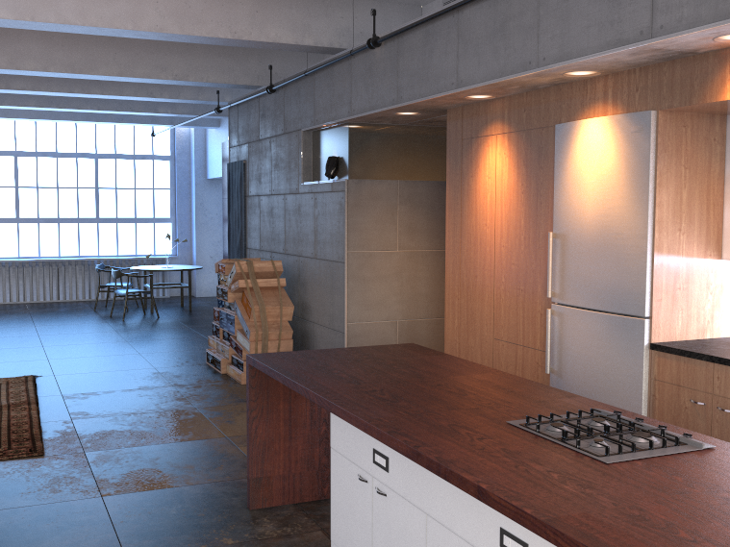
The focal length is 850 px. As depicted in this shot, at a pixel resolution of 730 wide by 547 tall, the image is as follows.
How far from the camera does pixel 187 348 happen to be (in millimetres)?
11376

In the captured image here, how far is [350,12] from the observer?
8608mm

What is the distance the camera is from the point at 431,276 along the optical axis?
8.67 meters

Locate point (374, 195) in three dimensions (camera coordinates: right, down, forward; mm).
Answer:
(94, -763, 8356)

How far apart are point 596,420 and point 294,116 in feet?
22.1

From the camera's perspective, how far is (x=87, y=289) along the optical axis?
17352 millimetres

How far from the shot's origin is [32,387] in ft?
28.5

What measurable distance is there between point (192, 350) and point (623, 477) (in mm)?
8975

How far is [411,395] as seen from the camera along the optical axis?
4.05 meters

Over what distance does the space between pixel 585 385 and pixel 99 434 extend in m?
3.94

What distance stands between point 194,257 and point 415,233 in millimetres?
10396

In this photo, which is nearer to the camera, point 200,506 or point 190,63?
point 200,506

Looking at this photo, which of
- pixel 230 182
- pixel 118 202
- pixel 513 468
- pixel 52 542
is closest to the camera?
pixel 513 468

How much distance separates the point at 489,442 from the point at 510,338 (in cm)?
339

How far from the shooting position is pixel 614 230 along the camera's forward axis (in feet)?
17.5

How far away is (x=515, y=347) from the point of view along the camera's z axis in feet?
21.3

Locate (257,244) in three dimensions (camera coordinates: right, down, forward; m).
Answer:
(-1.39, -0.37, 11.02)

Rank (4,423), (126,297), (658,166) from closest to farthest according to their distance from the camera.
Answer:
(658,166)
(4,423)
(126,297)

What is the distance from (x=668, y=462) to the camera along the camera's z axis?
9.73ft

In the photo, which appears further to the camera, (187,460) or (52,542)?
(187,460)

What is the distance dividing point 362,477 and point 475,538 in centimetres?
101

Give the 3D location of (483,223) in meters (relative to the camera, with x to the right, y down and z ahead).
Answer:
(0.95, -0.40, 6.87)

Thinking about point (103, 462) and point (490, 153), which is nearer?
point (103, 462)
